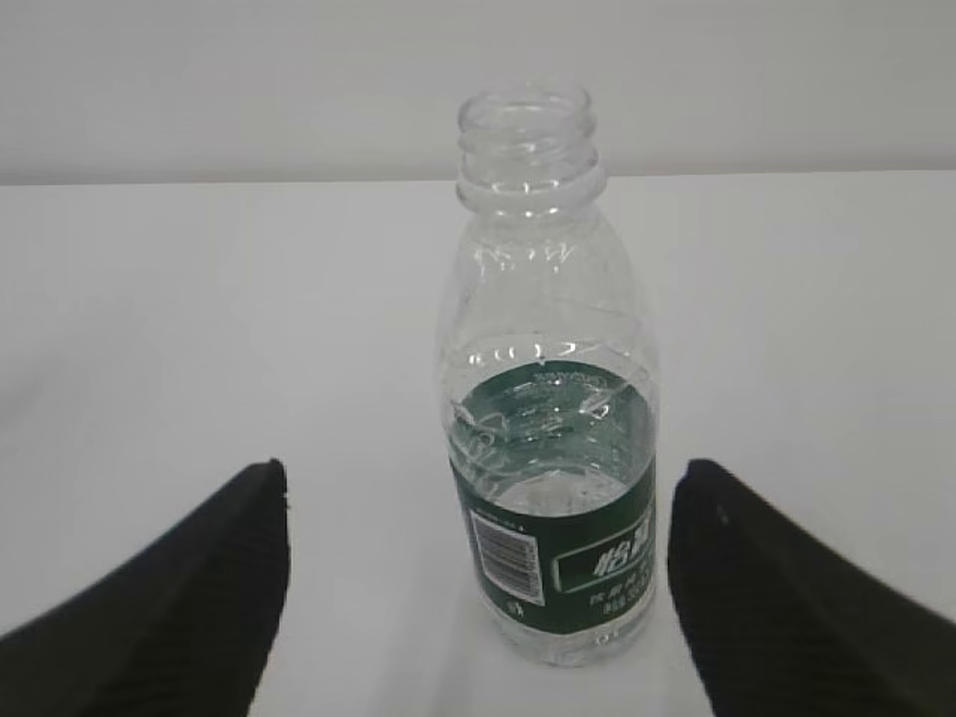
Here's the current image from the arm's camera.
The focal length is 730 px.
Operator: Which way, and how far, should the hand shift sideways to be centered on the bottle at (x=553, y=450) (centimeters)?
Robot: About 2.1 cm right.
Operator: How far in front of the end effector tip, along its axis, is the bottle at (x=553, y=450) (centimeters)?
Robot: The bottle at (x=553, y=450): 5.3 cm.
